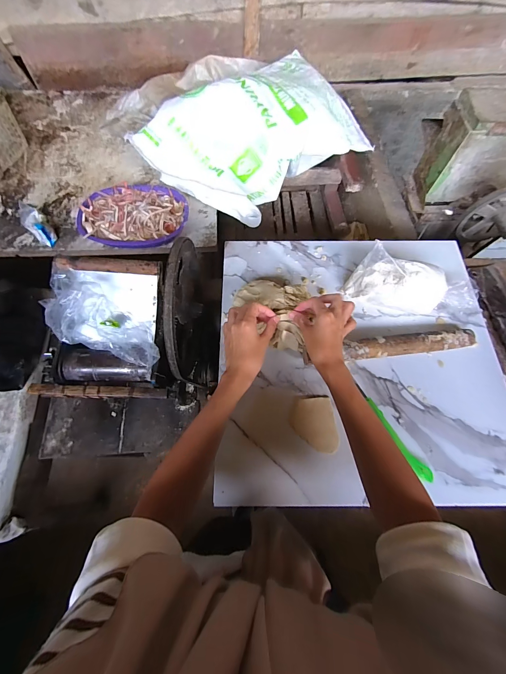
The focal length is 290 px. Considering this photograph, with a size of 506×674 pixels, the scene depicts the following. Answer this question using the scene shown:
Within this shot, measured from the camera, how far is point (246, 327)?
42.9 centimetres

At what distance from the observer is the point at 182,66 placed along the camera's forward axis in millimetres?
1146

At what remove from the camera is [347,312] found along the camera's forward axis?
44.8cm

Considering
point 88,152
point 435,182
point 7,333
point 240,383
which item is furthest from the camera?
point 88,152

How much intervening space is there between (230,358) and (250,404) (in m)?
0.103

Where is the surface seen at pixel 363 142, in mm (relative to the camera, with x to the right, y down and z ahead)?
(370, -652, 977)

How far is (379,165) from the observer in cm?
103.4

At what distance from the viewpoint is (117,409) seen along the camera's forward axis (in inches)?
27.32

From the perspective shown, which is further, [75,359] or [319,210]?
[319,210]

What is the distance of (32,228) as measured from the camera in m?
0.845

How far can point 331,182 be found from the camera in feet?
3.508

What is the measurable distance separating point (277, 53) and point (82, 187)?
91.9cm

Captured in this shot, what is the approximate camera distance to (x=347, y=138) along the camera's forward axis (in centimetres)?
93.3

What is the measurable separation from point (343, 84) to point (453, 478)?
5.044ft

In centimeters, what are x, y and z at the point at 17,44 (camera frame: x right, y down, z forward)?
(-82.8, -102.8, 102.6)

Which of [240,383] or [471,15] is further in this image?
[471,15]

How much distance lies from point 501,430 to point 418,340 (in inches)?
7.42

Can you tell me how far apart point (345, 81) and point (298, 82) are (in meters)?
0.560

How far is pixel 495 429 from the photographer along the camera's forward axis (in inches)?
18.49

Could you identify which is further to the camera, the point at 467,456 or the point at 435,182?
the point at 435,182

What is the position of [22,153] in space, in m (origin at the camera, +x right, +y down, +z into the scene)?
(-0.783, -0.622, 0.988)

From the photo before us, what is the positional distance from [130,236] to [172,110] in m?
0.383

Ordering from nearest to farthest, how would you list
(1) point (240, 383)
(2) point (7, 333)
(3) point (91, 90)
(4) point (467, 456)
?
(1) point (240, 383) → (4) point (467, 456) → (2) point (7, 333) → (3) point (91, 90)
